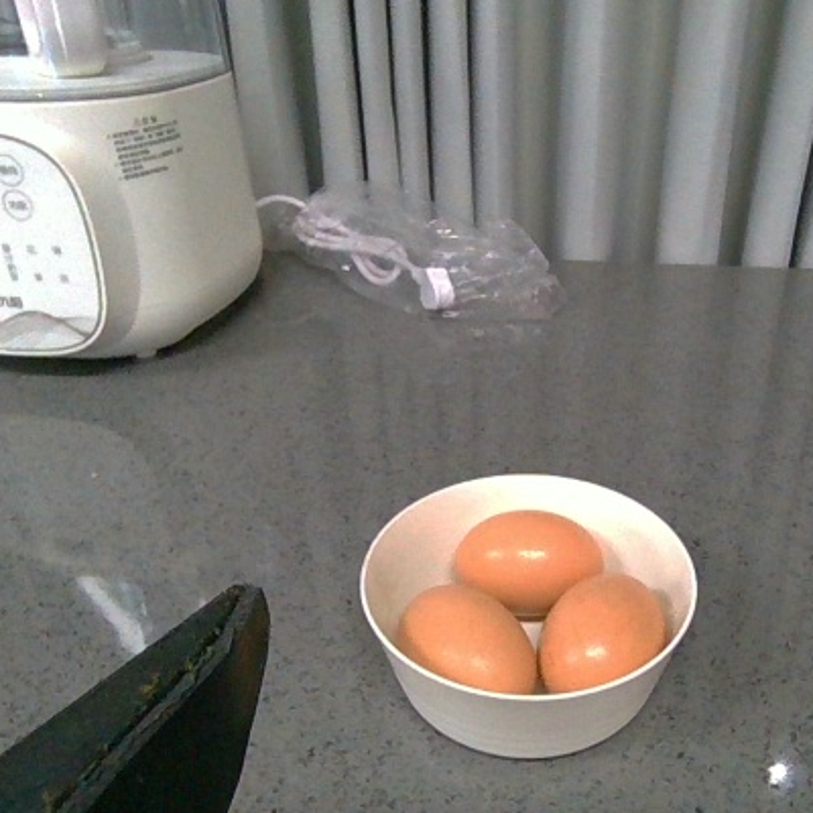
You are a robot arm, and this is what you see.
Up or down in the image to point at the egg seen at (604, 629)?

For the fingers to point right at the egg seen at (604, 629), the wrist-cam view says move down.

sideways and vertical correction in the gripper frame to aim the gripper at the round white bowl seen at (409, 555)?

To center the round white bowl seen at (409, 555) on the tool axis, the gripper moves 5.1 cm to the left and 12.9 cm down.

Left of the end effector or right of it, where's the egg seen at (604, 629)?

In this image, the egg seen at (604, 629) sits on the gripper's right.

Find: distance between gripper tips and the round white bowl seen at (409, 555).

The distance from the fingertips to the round white bowl is 22.2 cm.

